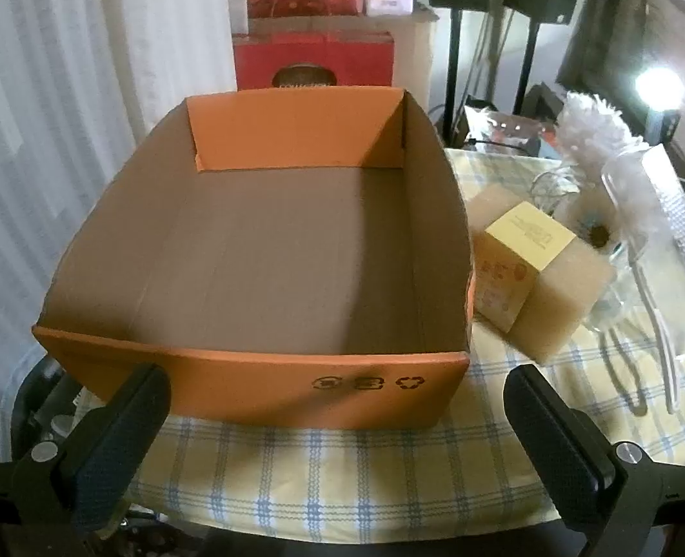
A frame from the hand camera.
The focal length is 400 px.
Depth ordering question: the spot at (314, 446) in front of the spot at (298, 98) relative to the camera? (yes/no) Yes.
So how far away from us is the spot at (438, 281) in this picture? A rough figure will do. Approximately 25 cm.
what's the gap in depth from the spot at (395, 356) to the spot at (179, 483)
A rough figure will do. Approximately 4 cm.
